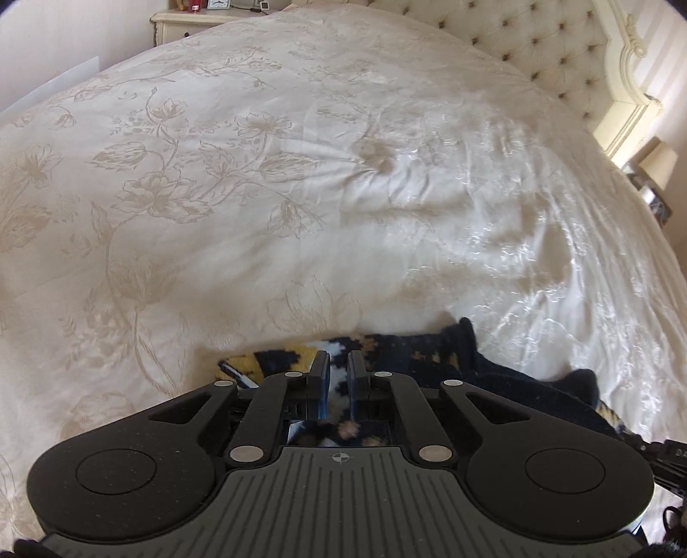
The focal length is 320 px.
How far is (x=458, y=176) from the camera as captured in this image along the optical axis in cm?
40.0

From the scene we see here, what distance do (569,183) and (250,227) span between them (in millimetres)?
769

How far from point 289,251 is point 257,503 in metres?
0.204

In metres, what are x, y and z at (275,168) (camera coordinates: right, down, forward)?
(-0.063, -0.115, 0.291)

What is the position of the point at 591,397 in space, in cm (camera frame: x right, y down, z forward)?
(25.2, 11.2, 23.2)

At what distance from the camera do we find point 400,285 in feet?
0.837

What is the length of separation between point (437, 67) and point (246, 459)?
3.463ft

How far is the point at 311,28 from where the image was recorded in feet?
2.128

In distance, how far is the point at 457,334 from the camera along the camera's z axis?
0.234 meters

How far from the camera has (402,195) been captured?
323 millimetres

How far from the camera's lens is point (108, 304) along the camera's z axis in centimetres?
17.1

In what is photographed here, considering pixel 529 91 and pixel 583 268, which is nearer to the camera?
pixel 583 268

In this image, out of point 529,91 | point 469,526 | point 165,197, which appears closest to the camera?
point 469,526

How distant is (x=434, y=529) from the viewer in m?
0.040

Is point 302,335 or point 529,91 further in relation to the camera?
point 529,91

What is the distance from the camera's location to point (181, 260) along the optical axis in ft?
0.683

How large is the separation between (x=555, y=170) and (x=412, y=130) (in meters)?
0.457

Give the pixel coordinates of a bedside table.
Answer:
(180, 21)

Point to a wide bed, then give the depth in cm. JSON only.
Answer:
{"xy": [241, 180], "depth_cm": 26.8}
